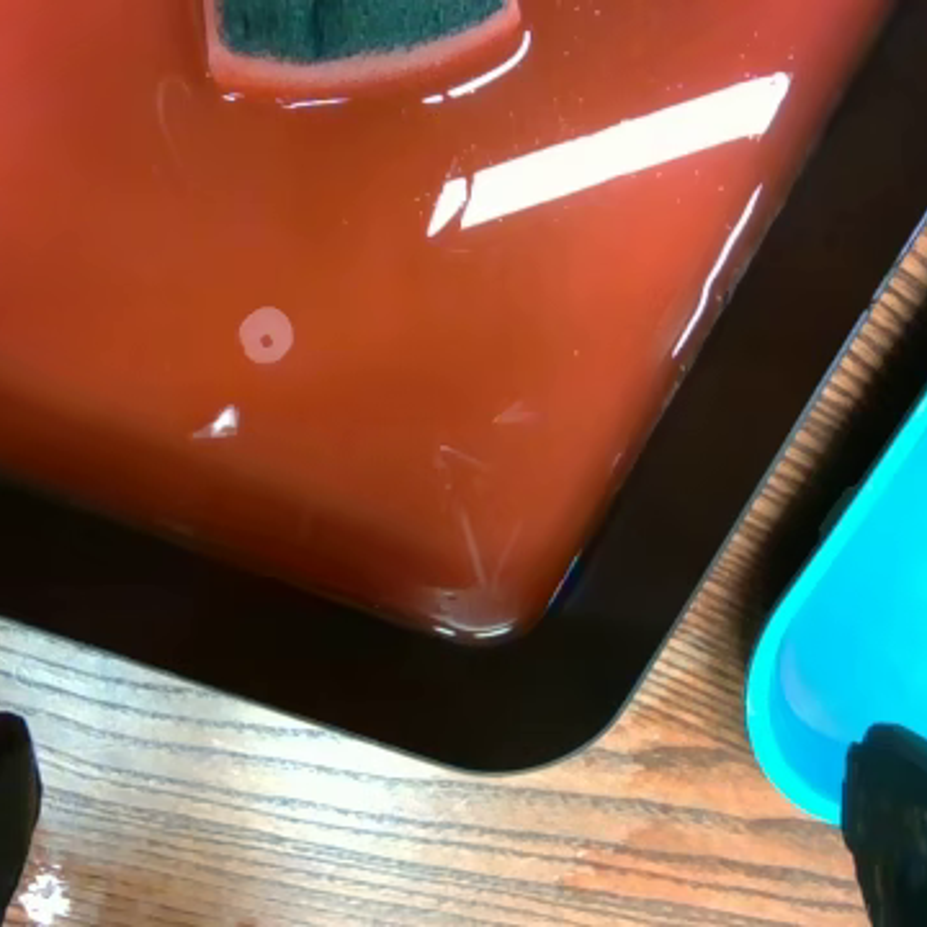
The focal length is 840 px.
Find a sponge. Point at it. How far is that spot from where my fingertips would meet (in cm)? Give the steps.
Where the fingertips would meet: pixel (435, 762), depth ≈ 9.5 cm
Sponge: pixel (289, 47), depth ≈ 14.8 cm
Forward = object depth − fingertip depth = 14.8 − 9.5 = 5.3 cm
Right of the fingertips ≈ -2.6 cm
Down from the fingertips ≈ -10.8 cm
Straight-line distance = √(forward² + right² + down²) = √(5.3² + (-2.6)² + (-10.8)²) = 12.3 cm
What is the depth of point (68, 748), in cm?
20.0
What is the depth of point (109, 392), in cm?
16.5
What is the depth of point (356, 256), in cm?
16.2
